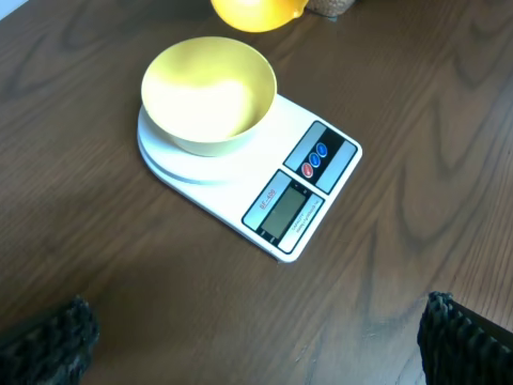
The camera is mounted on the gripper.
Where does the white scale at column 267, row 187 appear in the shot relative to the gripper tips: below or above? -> The white scale at column 267, row 187 appears above the gripper tips in the shot.
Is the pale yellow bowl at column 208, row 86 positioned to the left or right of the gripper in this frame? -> The pale yellow bowl at column 208, row 86? left.
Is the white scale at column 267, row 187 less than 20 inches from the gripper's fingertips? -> Yep.
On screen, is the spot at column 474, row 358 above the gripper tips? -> Nope.
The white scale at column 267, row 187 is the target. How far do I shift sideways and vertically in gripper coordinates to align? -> Move 0.2 inches right and 2.8 inches down.
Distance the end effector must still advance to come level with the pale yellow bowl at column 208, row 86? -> 11.8 inches forward.
